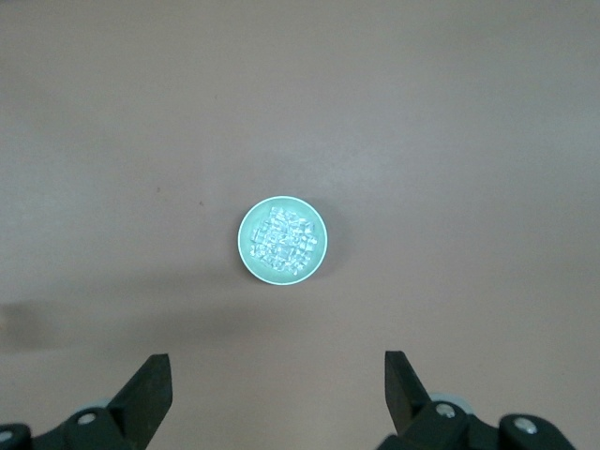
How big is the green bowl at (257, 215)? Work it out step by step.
Real size ≈ 13.6 cm
Edge pixels: (282, 196), (282, 284)
Apparent size = 284 − 196 = 88 px
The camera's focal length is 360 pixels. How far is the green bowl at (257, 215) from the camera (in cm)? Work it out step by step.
Depth = focal length × real size ÷ apparent size = 360 × 13.6 ÷ 88 = 55.6 cm
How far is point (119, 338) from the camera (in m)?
0.591
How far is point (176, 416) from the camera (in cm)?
60.4
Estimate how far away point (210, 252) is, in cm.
59.2
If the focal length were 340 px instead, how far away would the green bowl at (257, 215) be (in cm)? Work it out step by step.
Depth = focal length × real size ÷ apparent size = 340 × 13.6 ÷ 88 = 52.5 cm
